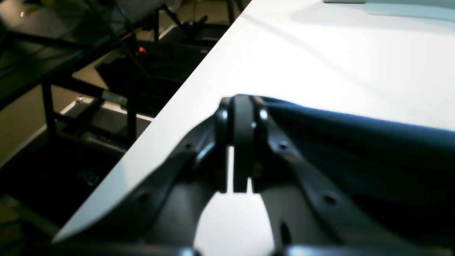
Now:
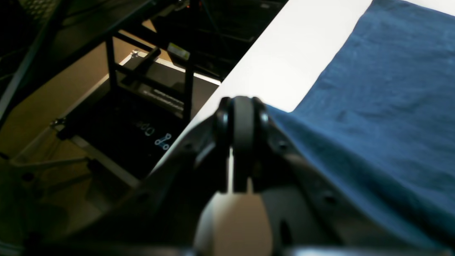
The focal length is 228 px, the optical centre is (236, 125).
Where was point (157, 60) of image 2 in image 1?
[103, 105]
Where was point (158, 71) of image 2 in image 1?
[103, 117]
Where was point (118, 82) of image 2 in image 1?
[58, 131]
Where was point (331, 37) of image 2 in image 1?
[247, 79]
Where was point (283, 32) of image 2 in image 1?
[207, 77]
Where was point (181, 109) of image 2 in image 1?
hidden
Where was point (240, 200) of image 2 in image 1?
hidden
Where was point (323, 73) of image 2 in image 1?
hidden
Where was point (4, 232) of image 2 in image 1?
out of view
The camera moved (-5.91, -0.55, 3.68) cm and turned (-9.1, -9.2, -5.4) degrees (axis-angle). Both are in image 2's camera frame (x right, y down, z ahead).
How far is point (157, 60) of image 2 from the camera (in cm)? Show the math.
Same point in image 1: (103, 105)
Lens distortion: small
Corrected for the turn = (103, 105) rotated by (9.1, 9.2, 5.4) degrees = (149, 60)
Disparity in x = 149 - 157 = -8 px, too small to triangulate
Depth by eye ~ 116.1 cm
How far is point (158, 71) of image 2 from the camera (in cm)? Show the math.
Same point in image 1: (103, 117)
Lens distortion: small
Corrected for the turn = (103, 117) rotated by (9.1, 9.2, 5.4) degrees = (149, 72)
Disparity in x = 149 - 158 = -9 px, too small to triangulate
Depth by eye ~ 110.3 cm
